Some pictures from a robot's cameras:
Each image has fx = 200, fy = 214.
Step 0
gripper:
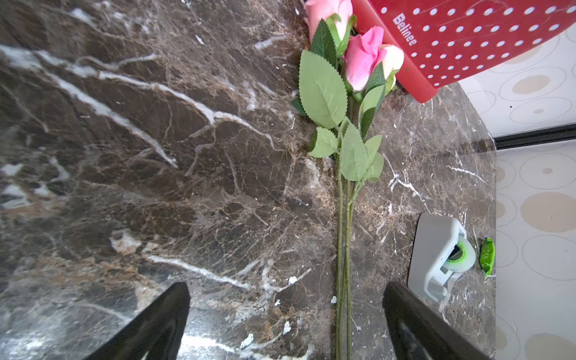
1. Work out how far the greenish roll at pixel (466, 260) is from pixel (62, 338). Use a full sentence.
Measured in 3D, the distance from the greenish roll at pixel (466, 260) to pixel (62, 338) is 42.0 cm.
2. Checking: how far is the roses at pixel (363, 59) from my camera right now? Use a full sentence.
The z-distance from the camera to the roses at pixel (363, 59) is 21.3 cm.
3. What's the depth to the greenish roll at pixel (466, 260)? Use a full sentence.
In camera coordinates, the greenish roll at pixel (466, 260) has a depth of 28.6 cm.
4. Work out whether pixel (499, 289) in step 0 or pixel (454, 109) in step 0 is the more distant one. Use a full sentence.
Seen from the camera, of pixel (499, 289) in step 0 and pixel (454, 109) in step 0 the further one is pixel (499, 289) in step 0.
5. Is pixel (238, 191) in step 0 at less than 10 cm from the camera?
no
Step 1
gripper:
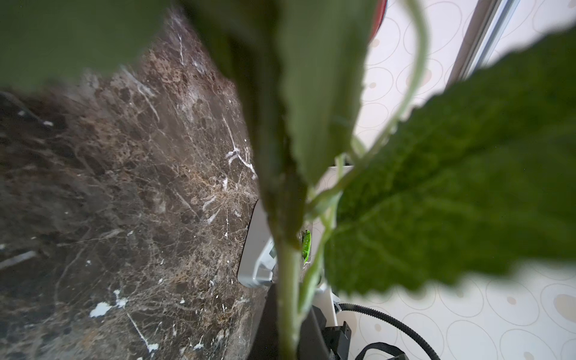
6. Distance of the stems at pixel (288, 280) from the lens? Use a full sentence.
The estimated depth of the stems at pixel (288, 280) from the camera is 6.9 cm.
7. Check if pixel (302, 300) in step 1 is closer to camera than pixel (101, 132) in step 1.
yes
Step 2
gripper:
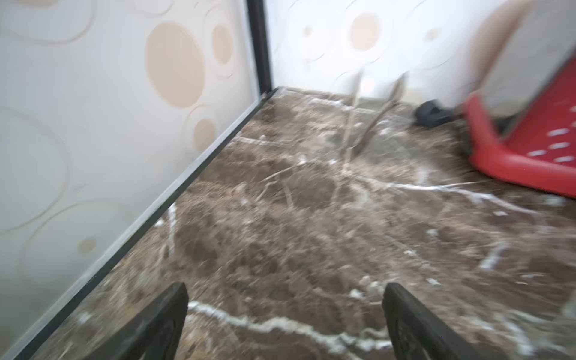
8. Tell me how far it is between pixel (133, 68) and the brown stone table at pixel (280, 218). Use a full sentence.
The direct distance between pixel (133, 68) and the brown stone table at pixel (280, 218) works out to 24.7 cm.
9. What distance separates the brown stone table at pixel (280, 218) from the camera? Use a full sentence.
The brown stone table at pixel (280, 218) has a depth from the camera of 23.1 cm.
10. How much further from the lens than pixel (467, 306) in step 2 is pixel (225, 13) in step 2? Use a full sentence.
Subtracting the depth of pixel (467, 306) in step 2 from that of pixel (225, 13) in step 2 gives 20.0 cm.
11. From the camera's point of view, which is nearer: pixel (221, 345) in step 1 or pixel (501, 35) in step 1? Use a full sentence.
Between pixel (501, 35) in step 1 and pixel (221, 345) in step 1, the nearer to the camera turns out to be pixel (221, 345) in step 1.
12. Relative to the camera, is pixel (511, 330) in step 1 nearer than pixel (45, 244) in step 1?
no
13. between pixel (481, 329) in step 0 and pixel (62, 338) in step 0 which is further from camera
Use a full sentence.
Comparing pixel (62, 338) in step 0 and pixel (481, 329) in step 0, the more distant object is pixel (481, 329) in step 0.
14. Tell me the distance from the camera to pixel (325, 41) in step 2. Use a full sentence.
From the lens, pixel (325, 41) in step 2 is about 41.1 cm away.
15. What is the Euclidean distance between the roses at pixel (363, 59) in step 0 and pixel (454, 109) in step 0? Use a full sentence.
The roses at pixel (363, 59) in step 0 and pixel (454, 109) in step 0 sit about 39.3 cm from each other.
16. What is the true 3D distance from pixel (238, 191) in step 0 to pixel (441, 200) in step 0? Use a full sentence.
As the crow flies, pixel (238, 191) in step 0 to pixel (441, 200) in step 0 is 40.9 cm.
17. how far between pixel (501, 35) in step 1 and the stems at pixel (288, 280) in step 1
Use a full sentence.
The vector from pixel (501, 35) in step 1 to the stems at pixel (288, 280) in step 1 has a length of 63.6 cm.
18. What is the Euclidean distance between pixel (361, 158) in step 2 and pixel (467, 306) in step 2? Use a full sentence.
The Euclidean distance from pixel (361, 158) in step 2 to pixel (467, 306) in step 2 measures 18.1 cm.
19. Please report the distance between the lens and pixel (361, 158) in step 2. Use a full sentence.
Pixel (361, 158) in step 2 is at a depth of 28.9 cm.
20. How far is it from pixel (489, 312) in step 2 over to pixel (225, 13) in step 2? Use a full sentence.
From pixel (489, 312) in step 2 to pixel (225, 13) in step 2 it is 51.0 cm.
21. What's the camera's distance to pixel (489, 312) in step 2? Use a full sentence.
The range from the camera to pixel (489, 312) in step 2 is 16.1 cm.
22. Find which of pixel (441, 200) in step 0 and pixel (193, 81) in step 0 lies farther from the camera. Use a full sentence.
For pixel (441, 200) in step 0 versus pixel (193, 81) in step 0, the deeper object is pixel (441, 200) in step 0.
